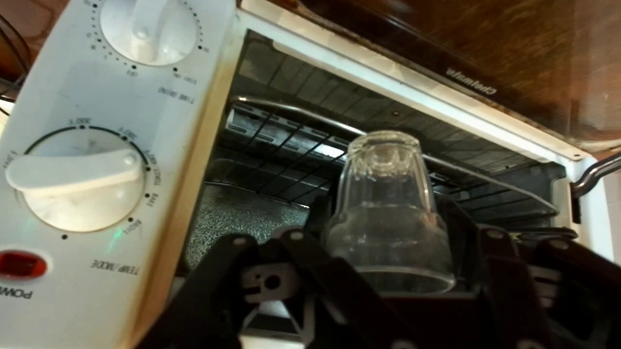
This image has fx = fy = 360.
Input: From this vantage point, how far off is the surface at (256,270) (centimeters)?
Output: The depth of the surface at (256,270) is 10.8 cm.
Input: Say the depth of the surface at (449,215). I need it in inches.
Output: Looking through the camera, the surface at (449,215) is about 5.7 in away.
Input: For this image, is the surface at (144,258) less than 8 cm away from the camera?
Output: No
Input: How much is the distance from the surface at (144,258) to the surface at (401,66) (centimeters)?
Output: A string stretched from the surface at (144,258) to the surface at (401,66) would measure 16.8 cm.
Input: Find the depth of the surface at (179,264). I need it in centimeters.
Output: In this image, the depth of the surface at (179,264) is roughly 15.8 cm.
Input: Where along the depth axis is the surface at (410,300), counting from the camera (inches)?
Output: The surface at (410,300) is at a depth of 3.7 in.
